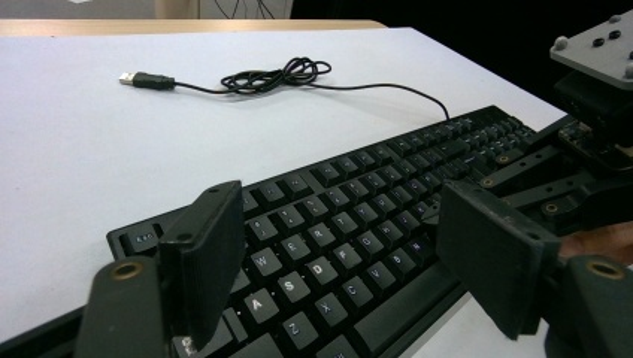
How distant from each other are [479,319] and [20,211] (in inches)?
10.66

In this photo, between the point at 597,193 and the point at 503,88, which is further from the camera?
the point at 503,88

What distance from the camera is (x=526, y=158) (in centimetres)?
19.6

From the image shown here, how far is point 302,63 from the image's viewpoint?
1.169 ft

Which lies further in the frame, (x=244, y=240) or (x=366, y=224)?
(x=366, y=224)

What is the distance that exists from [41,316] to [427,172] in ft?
0.852

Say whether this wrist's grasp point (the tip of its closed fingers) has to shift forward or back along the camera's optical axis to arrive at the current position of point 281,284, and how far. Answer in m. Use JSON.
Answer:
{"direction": "forward", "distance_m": 0.052}

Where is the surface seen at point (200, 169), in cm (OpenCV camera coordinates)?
(-8.0, -0.6, 22.7)

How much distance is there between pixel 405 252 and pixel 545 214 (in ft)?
0.255

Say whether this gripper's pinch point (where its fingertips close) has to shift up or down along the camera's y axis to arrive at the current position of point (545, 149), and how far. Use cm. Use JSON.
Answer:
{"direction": "up", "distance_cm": 2.4}

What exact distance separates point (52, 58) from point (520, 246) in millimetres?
370

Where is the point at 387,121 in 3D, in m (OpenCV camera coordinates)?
(0.076, -0.060, 0.341)

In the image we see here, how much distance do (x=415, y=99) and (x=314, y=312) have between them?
0.318m

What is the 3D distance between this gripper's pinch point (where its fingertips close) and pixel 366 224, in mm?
101

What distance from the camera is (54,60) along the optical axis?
28.3 cm

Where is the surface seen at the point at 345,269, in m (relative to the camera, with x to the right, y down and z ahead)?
(0.017, 0.051, 0.181)

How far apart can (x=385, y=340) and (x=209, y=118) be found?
213mm

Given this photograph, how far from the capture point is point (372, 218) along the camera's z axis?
21.2cm

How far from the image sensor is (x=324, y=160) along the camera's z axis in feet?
0.806

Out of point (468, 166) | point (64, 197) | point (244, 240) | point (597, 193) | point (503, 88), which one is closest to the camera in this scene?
point (244, 240)

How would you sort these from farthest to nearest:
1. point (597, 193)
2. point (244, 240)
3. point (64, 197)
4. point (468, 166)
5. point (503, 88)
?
point (503, 88) → point (468, 166) → point (64, 197) → point (597, 193) → point (244, 240)

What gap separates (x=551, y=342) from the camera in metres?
0.064

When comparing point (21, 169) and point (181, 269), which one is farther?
point (21, 169)

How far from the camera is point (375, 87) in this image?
15.61 inches

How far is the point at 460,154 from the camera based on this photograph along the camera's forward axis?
0.302 meters

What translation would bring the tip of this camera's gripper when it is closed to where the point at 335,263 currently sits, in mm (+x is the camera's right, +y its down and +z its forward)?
(1, 42, 72)

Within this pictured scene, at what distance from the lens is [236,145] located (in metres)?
0.255
